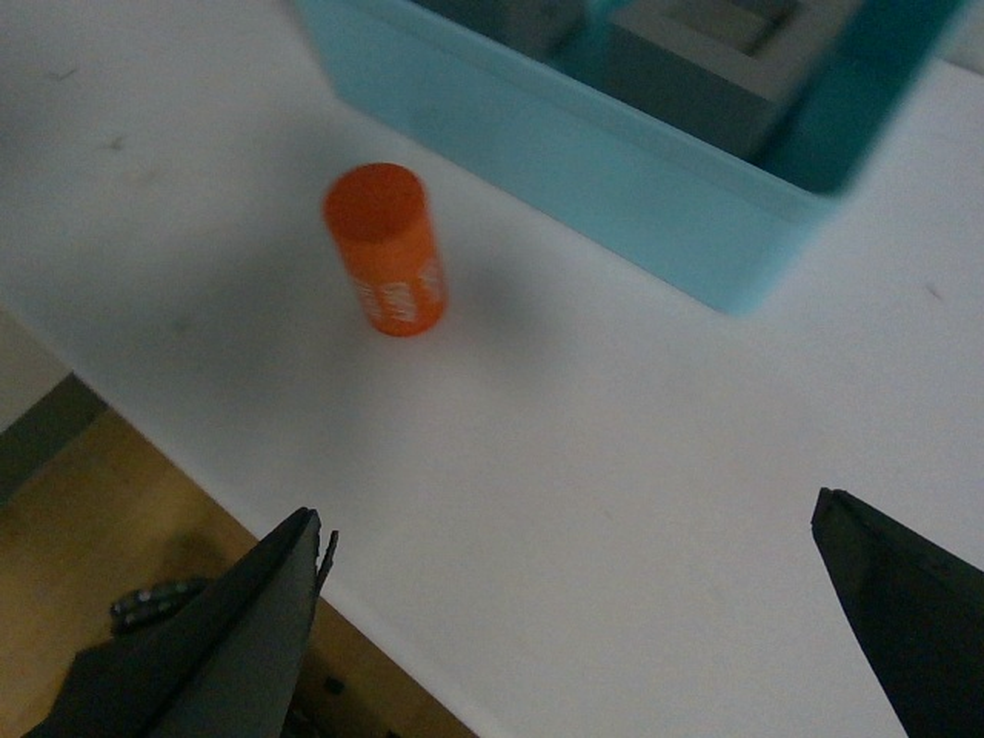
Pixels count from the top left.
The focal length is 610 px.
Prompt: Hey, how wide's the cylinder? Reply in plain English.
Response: The real width of the cylinder is roughly 42 mm.

